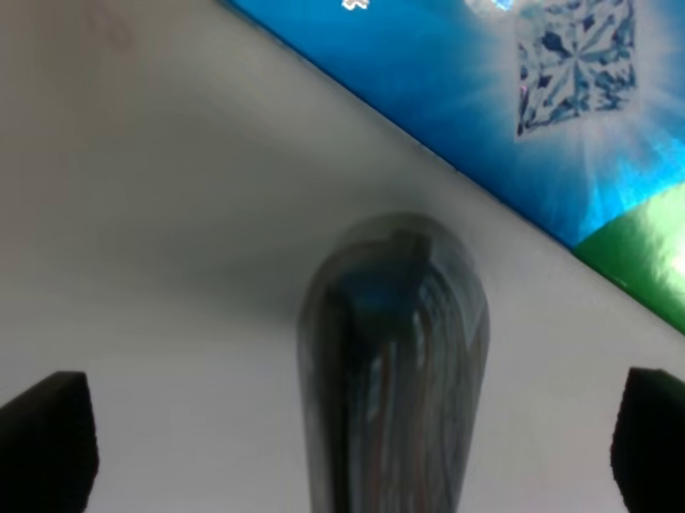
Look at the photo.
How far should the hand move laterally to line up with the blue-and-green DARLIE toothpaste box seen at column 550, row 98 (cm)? right: 4.2
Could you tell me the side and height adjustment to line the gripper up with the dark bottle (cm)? right: 0.3, then up: 2.9
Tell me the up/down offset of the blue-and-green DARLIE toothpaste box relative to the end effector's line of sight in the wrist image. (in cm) up: 5.1
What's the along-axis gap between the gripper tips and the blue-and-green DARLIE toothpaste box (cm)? 3.9
